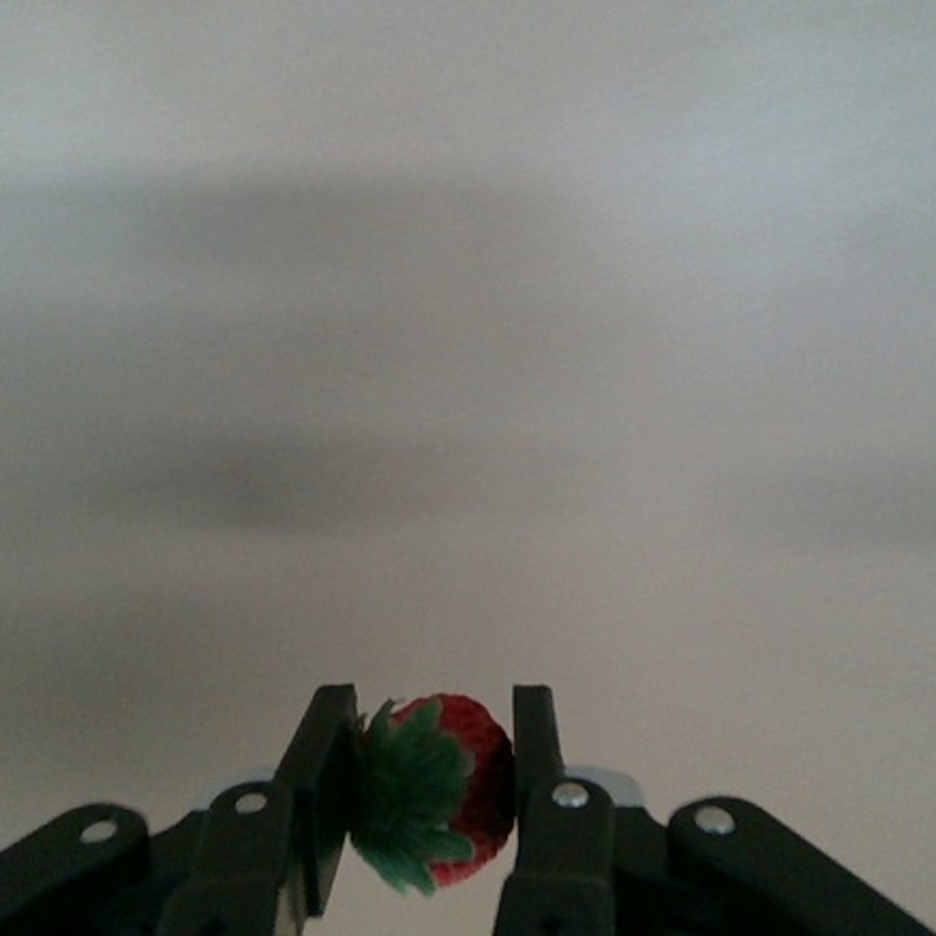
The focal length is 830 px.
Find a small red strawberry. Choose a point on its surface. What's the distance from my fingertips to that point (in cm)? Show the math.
Where the fingertips would meet: pixel (432, 727), depth ≈ 16.4 cm
Small red strawberry: pixel (440, 793), depth ≈ 13.7 cm
Ahead = object depth − fingertip depth = 13.7 − 16.4 = -2.7 cm
Right of the fingertips ≈ 0.3 cm
Down from the fingertips ≈ 0.1 cm
Total distance = √(ahead² + right² + down²) = √((-2.7)² + 0.3² + 0.1²) = 2.7 cm
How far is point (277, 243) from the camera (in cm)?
30.5
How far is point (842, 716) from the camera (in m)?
0.346
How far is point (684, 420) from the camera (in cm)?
31.5
